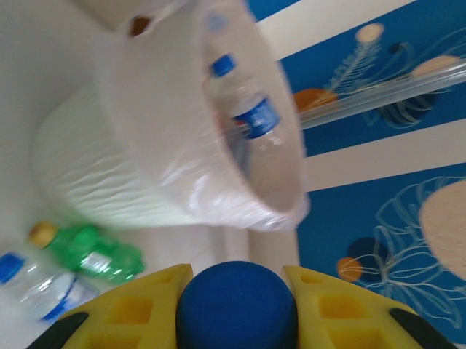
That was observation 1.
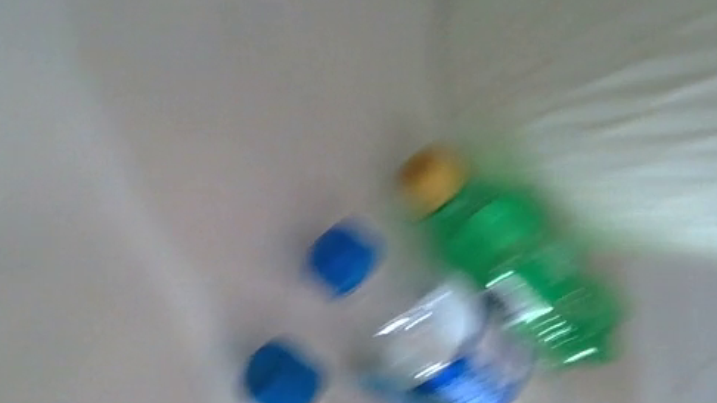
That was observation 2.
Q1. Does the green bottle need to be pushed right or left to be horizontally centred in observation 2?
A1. Left.

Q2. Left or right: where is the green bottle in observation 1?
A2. Left.

